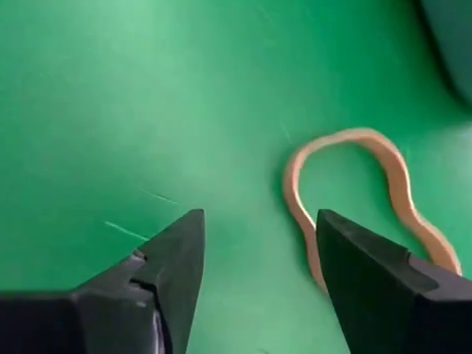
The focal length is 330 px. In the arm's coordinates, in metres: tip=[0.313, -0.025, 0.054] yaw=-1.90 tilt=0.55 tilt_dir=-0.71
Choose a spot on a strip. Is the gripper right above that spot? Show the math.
Strip: pixel (366, 137)
Spot straight below the gripper: (224, 223)
Gap right in the image ≈ 0.084 m
Gap up in the image ≈ 0.049 m
Image right, in the arm's axes = (cos(yaw), sin(yaw)) = (cos(-1.90), sin(-1.90)) = (-0.323, -0.946)
Image up, in the arm's axes = (-sin(yaw), cos(yaw)) = (0.946, -0.323)
Move = gap right * image right + gap up * image up = 0.084 * (-0.323, -0.946) + 0.049 * (0.946, -0.323) = (0.019, -0.095) m
New position = tip + move = (0.313, -0.025) + (0.019, -0.095) = (0.332, -0.120) m
Distance to move = sqrt(0.019^2 + (-0.095)^2) = 0.097 m
Lined up (within 0.02 m)? 0.097 >= 0.02, so no
